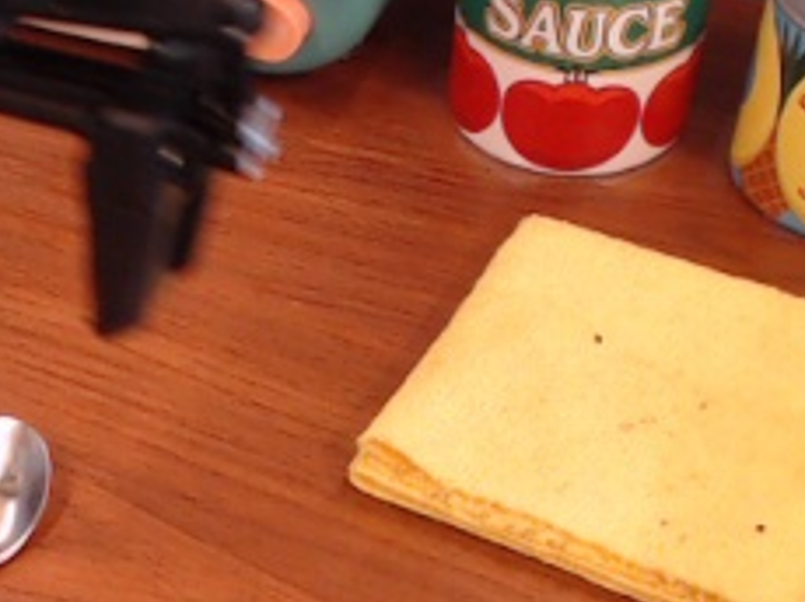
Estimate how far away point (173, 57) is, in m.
0.35
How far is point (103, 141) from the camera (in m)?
0.35
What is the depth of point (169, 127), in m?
0.35
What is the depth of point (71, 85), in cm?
36.1
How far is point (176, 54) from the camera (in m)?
0.35
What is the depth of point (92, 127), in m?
0.35
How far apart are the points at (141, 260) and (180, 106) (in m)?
0.03
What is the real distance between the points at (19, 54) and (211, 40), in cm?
4.3
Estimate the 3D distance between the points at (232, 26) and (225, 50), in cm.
0.7
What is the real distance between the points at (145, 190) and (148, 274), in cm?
1.9
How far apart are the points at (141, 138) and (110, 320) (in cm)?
4.3
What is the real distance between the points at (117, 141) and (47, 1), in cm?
2.5
